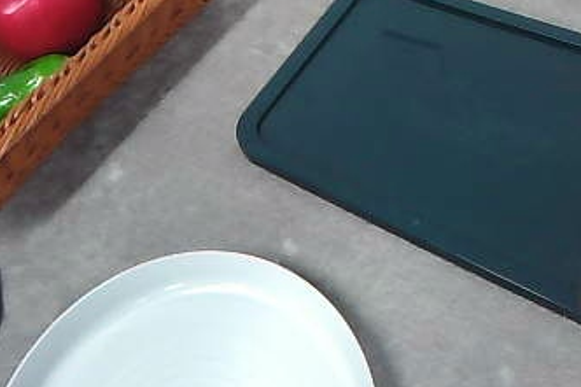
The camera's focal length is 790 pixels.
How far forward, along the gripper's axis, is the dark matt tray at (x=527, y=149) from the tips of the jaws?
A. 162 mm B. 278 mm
B
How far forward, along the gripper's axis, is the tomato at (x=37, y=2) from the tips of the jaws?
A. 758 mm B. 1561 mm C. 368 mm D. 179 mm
C
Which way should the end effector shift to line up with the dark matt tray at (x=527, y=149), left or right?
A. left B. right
B
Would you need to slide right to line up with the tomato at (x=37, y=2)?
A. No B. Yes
A
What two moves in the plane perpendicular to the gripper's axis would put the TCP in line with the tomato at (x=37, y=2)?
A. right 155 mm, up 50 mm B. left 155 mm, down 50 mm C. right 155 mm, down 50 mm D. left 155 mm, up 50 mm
B
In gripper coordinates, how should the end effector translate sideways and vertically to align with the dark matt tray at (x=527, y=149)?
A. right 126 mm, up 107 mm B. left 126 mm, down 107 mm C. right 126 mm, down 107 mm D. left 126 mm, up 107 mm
C
